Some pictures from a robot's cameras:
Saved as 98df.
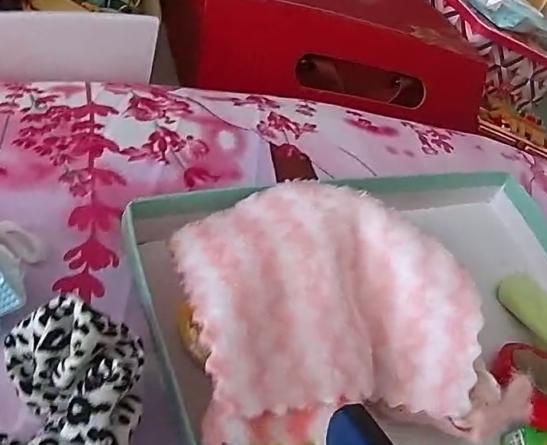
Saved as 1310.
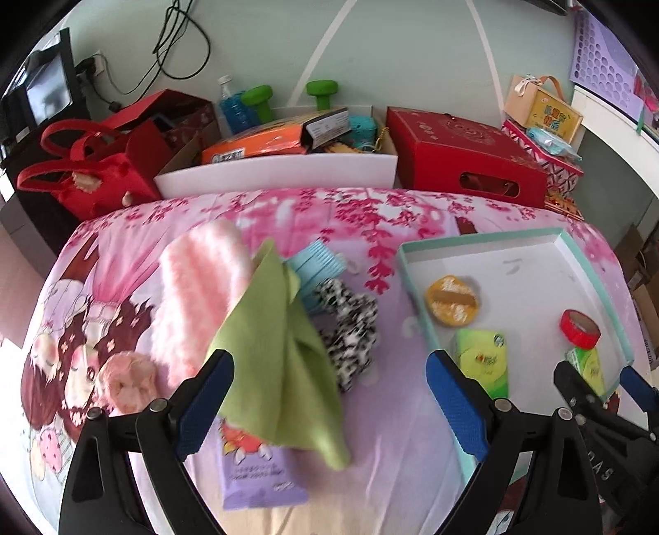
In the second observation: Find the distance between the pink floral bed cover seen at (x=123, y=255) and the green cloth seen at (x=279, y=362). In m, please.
0.305
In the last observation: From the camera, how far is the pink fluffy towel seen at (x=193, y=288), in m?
0.149
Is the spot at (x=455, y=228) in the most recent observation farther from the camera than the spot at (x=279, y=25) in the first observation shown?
Nope.
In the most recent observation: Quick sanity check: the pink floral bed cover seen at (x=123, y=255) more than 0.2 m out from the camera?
Yep.
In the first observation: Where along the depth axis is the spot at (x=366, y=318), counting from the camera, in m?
0.198
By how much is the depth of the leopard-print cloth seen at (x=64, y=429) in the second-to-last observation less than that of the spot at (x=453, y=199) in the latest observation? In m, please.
0.196
